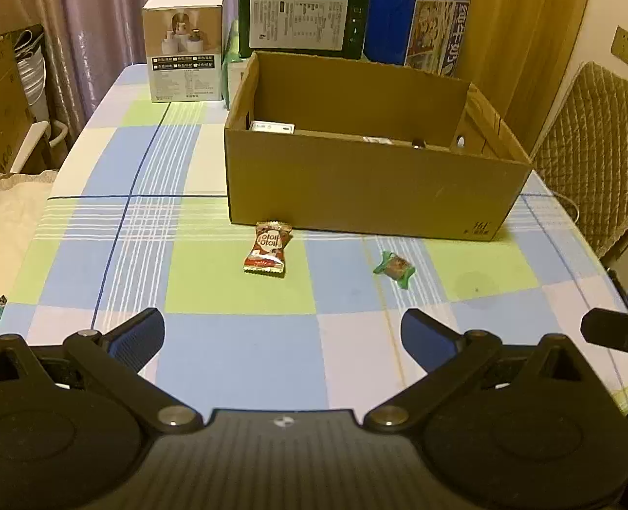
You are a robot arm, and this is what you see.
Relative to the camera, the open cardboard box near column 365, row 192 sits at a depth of 0.377 m.
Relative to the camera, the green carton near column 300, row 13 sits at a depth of 0.468 m.
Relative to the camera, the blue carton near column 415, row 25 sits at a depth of 0.524 m.
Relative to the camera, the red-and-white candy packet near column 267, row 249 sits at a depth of 0.380 m.
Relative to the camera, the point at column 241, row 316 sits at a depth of 0.342 m.
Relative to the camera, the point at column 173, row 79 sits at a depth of 0.547 m.
